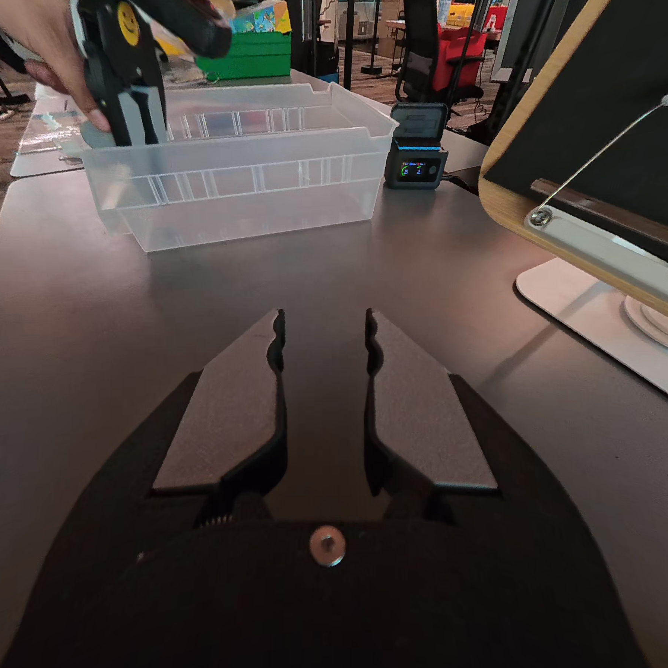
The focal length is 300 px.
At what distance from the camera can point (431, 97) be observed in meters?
2.113

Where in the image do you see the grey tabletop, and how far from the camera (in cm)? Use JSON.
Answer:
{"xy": [317, 275], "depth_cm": 30.2}

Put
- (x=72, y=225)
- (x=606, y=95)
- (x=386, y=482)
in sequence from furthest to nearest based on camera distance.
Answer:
(x=72, y=225)
(x=606, y=95)
(x=386, y=482)

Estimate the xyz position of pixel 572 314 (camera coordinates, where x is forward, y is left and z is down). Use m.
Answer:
(0.270, -0.209, -0.017)

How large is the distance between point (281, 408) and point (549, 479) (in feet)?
0.207

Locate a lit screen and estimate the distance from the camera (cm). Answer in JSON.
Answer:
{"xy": [417, 167], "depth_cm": 41.3}

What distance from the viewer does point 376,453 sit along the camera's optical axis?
72 millimetres

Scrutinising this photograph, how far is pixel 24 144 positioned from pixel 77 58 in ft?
1.477

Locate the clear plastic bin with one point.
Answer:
(239, 182)

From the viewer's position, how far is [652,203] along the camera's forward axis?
17.6 cm

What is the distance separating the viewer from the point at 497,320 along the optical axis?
26.7 cm

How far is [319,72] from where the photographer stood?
3.470m

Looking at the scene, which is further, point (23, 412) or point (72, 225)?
point (72, 225)

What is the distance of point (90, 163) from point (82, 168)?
317 millimetres

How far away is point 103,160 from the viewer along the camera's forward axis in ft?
0.802

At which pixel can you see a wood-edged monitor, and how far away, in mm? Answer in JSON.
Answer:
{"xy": [549, 97], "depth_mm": 214}

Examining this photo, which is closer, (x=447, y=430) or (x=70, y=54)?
(x=447, y=430)

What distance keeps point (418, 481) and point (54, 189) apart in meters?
0.587

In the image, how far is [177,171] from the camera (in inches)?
10.54

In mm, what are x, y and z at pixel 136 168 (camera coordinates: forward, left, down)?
(256, 170, -142)

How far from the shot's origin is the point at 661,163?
17.4 cm
